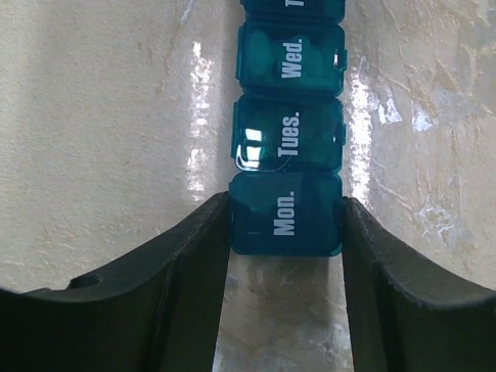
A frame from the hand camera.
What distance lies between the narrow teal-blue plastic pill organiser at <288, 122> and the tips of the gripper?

0.031 m

